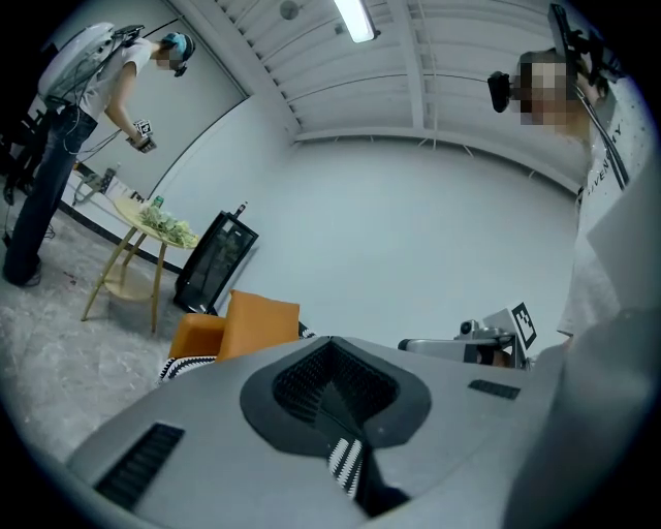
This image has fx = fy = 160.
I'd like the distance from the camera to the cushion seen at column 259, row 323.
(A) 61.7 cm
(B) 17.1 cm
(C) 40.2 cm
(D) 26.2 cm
A
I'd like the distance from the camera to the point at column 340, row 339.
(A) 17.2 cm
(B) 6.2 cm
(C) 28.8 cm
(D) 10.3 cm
D
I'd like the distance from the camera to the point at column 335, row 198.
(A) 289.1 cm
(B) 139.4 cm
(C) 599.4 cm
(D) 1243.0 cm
B
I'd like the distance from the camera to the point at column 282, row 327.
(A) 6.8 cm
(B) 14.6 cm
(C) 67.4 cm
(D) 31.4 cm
C
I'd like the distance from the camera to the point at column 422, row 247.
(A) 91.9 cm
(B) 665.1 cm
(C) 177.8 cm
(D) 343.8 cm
A
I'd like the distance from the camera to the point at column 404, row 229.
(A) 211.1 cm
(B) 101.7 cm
B
